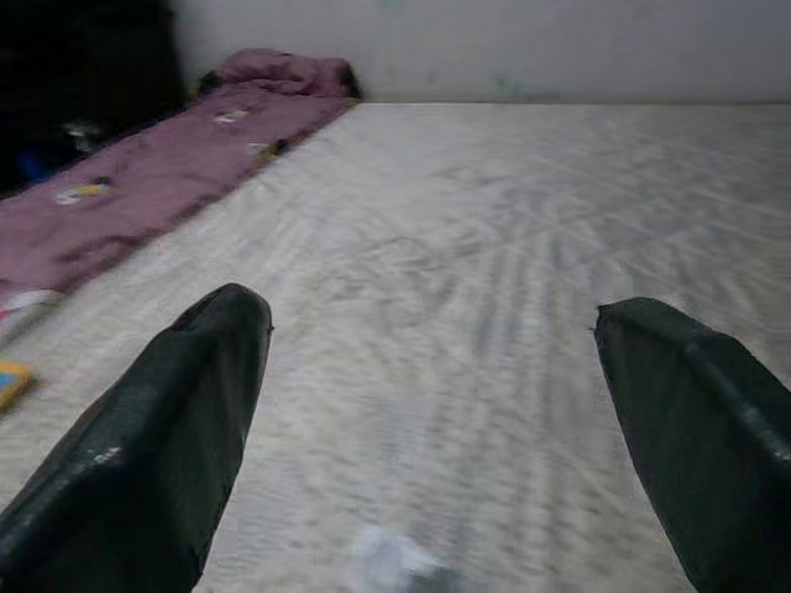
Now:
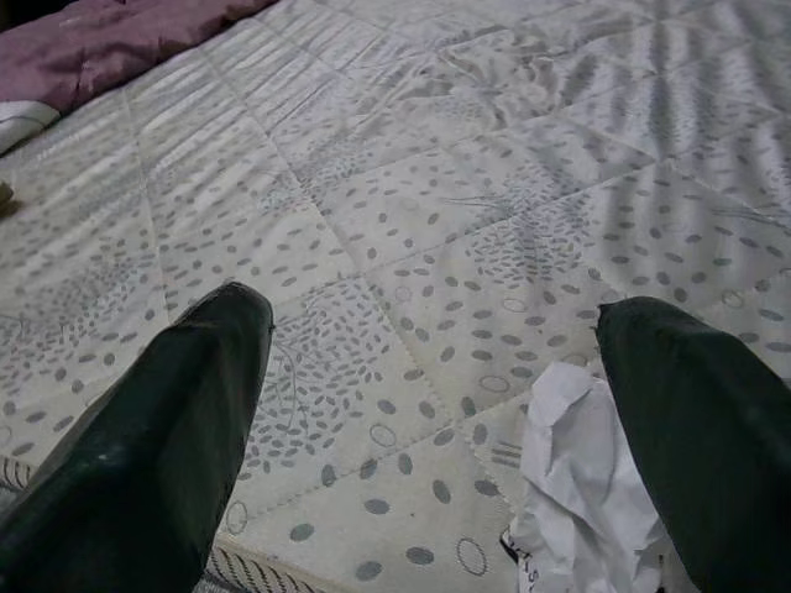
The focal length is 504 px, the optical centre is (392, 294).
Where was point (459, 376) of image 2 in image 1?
[341, 521]
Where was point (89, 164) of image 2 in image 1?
[94, 346]
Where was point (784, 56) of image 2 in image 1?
[570, 284]
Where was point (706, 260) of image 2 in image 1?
[488, 443]
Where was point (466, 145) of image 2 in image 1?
[365, 347]
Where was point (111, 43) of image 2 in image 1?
[108, 236]
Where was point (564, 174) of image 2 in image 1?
[422, 376]
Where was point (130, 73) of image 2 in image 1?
[121, 258]
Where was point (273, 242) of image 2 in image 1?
hidden
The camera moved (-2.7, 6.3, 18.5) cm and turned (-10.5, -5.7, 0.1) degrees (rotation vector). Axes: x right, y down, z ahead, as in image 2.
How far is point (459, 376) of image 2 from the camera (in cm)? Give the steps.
Match in image 1: (341, 521)
Lens distortion: small
With the camera's turn undone = (341, 521) rotated by (10.5, 5.7, -0.1) degrees = (393, 416)
Disparity in x = 393 - 459 = -66 px
Pixels from centre = 393 - 392 = 1 px
Depth = (focal length * move right - pixels from centre * move ahead) / disparity = (504 * (-2.7) - 1 * 18.5) / (-66) = (-1360.8 - 18.5) / (-66) = -1379.3 / (-66) = 20.9 cm
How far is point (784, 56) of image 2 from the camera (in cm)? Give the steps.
Match in image 1: (570, 284)
Lens distortion: small
With the camera's turn undone = (570, 284) rotated by (10.5, 5.7, -0.1) degrees = (633, 187)
Disparity in x = 633 - 784 = -151 px
Pixels from centre = 633 - 392 = 241 px
Depth = (focal length * move right - pixels from centre * move ahead) / disparity = (504 * (-2.7) - 241 * 18.5) / (-151) = (-1360.8 - 4458.5) / (-151) = -5819.3 / (-151) = 38.5 cm
